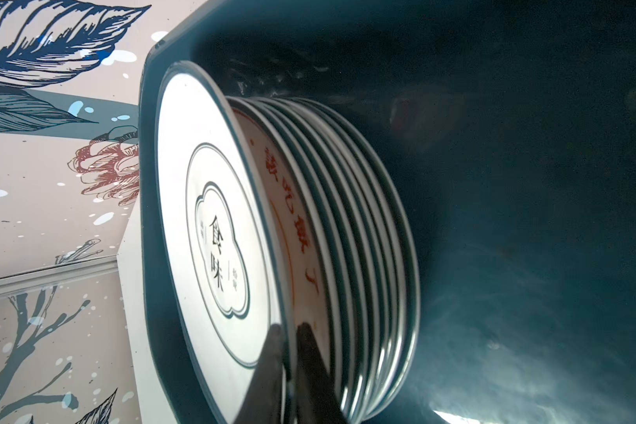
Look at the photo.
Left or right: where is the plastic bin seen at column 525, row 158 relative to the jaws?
Right
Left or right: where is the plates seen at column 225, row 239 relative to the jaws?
Left
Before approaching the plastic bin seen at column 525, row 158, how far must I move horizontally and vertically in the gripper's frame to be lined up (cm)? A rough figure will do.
8 centimetres to the right, 5 centimetres up
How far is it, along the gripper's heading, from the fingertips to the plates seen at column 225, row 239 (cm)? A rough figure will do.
5 centimetres
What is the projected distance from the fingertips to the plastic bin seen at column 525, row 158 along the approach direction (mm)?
25 millimetres
